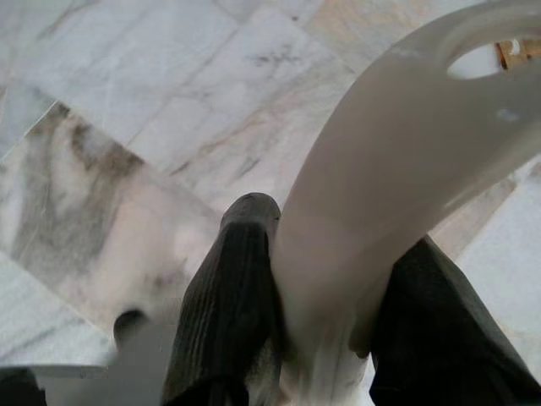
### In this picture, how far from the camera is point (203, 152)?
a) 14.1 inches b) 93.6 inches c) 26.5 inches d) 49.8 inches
c

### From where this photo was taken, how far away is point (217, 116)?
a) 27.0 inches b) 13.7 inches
a

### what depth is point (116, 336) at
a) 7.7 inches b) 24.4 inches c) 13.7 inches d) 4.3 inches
b

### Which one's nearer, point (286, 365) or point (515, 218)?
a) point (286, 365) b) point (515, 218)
a

